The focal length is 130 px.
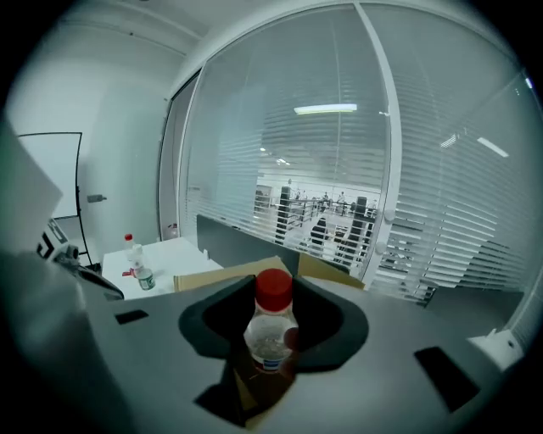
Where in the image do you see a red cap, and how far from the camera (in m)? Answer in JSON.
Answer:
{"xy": [273, 291], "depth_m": 0.094}

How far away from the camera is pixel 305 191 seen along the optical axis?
44.5 centimetres

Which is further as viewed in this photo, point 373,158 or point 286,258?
point 286,258

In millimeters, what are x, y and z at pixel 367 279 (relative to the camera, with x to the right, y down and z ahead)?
(295, 206, 316)

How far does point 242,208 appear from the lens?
618 mm

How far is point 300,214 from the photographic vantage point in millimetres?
464

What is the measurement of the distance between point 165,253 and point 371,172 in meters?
1.093

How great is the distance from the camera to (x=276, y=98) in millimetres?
443

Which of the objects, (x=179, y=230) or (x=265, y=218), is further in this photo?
(x=179, y=230)

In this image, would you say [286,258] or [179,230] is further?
[179,230]

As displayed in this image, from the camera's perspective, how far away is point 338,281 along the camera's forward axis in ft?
0.774

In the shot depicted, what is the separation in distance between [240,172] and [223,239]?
13.43 inches

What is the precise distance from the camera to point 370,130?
0.984 feet

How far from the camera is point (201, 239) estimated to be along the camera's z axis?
716 millimetres

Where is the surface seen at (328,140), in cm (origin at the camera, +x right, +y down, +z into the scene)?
(18.8, -24.4, 37.4)

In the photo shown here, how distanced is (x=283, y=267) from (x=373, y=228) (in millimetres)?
302

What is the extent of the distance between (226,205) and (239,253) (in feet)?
0.878

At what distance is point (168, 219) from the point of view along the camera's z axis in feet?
5.737
